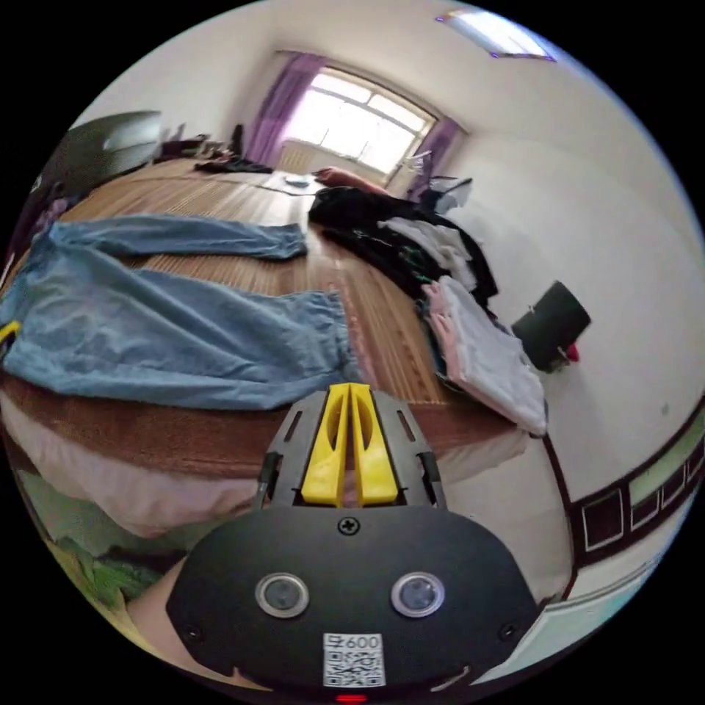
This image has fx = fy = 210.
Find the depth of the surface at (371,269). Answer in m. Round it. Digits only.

0.51

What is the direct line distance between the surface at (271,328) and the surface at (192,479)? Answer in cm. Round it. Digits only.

21

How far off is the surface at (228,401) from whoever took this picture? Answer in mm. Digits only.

203

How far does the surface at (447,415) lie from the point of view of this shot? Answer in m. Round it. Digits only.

0.30

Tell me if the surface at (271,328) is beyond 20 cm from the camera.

Yes

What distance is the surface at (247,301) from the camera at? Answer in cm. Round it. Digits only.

29

